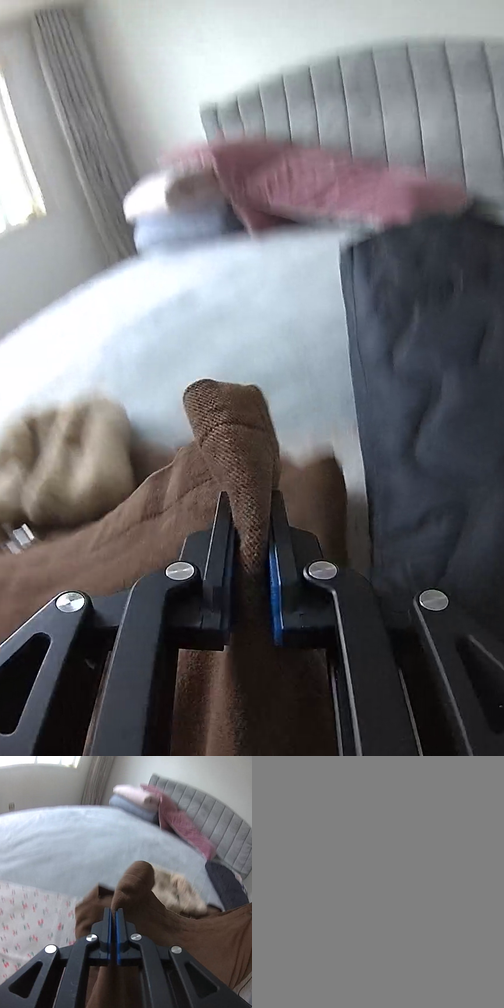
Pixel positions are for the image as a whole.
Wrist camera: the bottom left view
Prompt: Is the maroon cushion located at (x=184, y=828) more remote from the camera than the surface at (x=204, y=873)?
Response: Yes

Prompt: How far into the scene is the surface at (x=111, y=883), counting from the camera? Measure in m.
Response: Around 0.388 metres

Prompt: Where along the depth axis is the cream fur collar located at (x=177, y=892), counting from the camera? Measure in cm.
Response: Around 41.4 centimetres

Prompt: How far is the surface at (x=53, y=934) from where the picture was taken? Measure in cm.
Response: Around 21.3 centimetres

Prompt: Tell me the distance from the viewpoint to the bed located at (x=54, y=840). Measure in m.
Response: Around 0.462 metres

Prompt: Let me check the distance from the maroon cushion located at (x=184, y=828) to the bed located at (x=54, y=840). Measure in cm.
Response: Around 114.6 centimetres

